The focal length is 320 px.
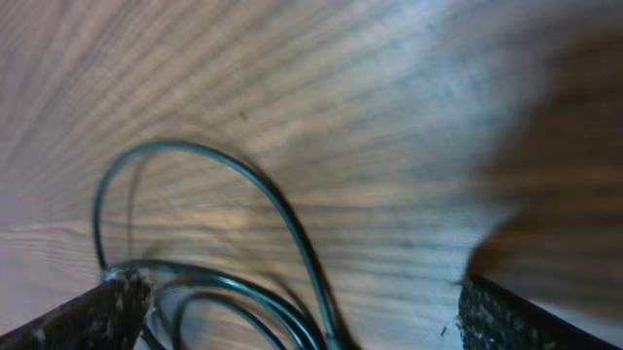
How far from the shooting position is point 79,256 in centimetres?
26.3

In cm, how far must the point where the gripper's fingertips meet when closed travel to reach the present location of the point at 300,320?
5.9

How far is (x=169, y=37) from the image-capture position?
0.128 m

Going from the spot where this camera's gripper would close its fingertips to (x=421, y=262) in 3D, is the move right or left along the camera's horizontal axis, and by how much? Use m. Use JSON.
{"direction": "right", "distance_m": 0.038}

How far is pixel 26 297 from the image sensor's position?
402 mm

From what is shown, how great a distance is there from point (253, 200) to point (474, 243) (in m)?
0.085

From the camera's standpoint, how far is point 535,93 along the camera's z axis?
0.246 feet

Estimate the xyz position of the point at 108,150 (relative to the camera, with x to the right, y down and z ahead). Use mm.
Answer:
(-116, -13, 182)

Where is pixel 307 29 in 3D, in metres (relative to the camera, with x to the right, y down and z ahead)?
(0.000, -0.045, 0.098)

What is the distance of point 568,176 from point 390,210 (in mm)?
48

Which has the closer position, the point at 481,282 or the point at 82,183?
the point at 481,282

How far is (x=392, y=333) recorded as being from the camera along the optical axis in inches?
4.81

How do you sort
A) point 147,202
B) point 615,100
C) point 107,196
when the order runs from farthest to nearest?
point 107,196
point 147,202
point 615,100

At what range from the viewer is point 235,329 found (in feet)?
0.584

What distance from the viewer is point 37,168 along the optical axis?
0.244 meters

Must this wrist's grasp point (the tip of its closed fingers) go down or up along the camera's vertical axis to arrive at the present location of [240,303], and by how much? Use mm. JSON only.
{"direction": "down", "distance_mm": 34}

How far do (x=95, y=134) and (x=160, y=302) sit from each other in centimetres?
11.7

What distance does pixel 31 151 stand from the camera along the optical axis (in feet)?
0.783

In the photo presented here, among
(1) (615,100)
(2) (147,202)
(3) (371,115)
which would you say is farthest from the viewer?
(2) (147,202)

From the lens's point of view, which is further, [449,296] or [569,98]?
[449,296]

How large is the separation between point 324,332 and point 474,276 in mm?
78

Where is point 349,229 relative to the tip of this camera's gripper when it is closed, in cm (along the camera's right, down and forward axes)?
(1.5, -1.4, 2.1)

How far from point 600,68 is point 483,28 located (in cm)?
2.6

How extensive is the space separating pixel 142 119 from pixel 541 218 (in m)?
0.166

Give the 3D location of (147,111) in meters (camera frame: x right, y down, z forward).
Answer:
(-0.078, -0.030, 0.152)

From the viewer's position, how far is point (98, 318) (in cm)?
7.1

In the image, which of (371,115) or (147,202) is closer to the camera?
(371,115)
